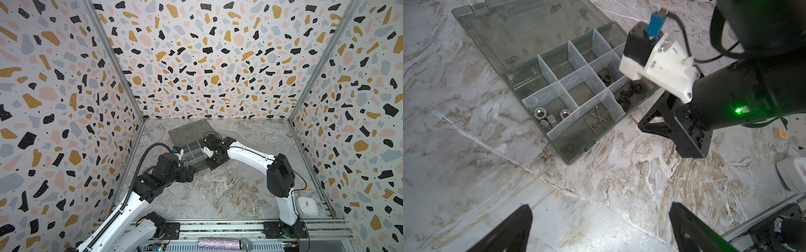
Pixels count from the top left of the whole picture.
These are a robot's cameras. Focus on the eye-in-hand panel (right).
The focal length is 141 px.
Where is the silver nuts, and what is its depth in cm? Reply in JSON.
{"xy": [552, 119], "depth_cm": 27.7}
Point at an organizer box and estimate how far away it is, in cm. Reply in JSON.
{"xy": [577, 155], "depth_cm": 26.3}
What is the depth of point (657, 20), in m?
0.15
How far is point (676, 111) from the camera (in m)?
0.15
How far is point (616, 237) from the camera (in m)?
0.27
